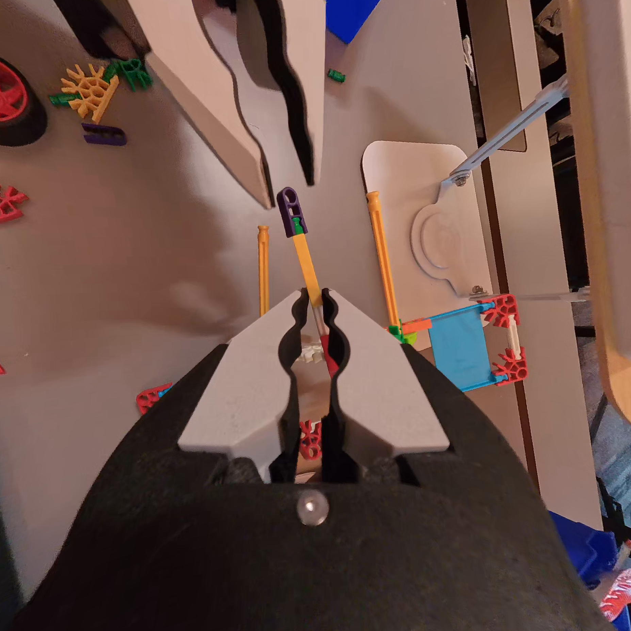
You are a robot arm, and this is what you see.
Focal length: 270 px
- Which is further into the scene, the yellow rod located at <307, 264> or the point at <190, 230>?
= point at <190, 230>
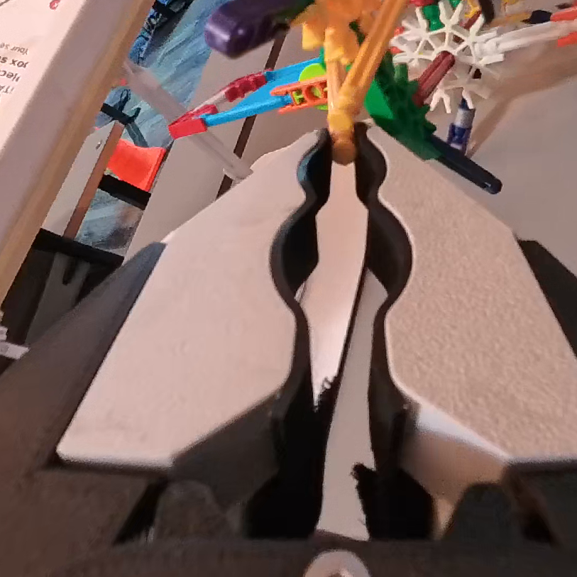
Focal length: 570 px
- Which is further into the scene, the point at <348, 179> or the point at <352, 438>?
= point at <348, 179>
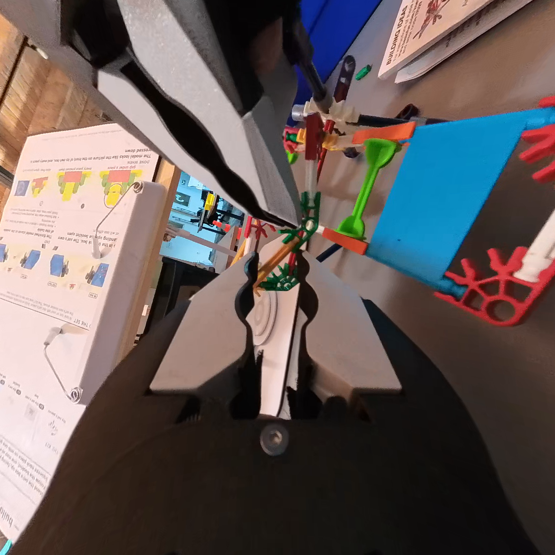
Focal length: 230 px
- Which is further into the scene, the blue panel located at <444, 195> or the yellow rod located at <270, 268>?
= yellow rod
